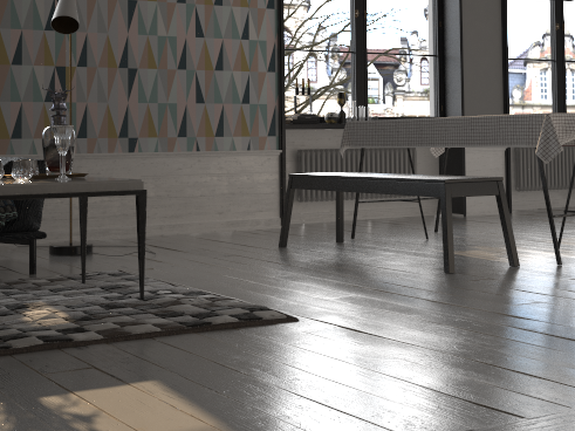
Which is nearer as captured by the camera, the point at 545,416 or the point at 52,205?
the point at 545,416

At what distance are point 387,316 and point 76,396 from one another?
1.45 meters

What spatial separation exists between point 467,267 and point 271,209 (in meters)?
2.82

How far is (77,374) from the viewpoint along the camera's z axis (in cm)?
304

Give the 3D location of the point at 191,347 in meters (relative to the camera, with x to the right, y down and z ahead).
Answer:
(-0.31, 0.42, 3.40)

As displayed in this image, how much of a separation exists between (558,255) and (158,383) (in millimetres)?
3013

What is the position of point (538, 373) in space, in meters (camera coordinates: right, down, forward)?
(0.69, 0.43, 2.92)

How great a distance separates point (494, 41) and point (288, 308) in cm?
553

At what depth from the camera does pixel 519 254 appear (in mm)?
5879

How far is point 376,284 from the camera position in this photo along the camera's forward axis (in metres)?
4.79

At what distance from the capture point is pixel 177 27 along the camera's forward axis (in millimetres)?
7471

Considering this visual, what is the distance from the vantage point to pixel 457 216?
893 cm

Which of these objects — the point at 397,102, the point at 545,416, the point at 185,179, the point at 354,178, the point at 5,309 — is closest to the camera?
the point at 545,416

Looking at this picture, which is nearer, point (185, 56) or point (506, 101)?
point (185, 56)

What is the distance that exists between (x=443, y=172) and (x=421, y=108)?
40608 mm

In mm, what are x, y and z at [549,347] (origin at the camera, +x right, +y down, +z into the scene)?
(823, 410, 3296)

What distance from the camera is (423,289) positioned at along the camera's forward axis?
180 inches

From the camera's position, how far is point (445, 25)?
8922 mm

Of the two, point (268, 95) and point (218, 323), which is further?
point (268, 95)

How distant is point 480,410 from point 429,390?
0.74ft

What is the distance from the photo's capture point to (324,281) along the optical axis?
16.1 ft

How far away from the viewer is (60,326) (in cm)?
369

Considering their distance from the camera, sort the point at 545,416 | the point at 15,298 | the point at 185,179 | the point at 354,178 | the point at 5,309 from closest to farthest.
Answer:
1. the point at 545,416
2. the point at 5,309
3. the point at 15,298
4. the point at 354,178
5. the point at 185,179
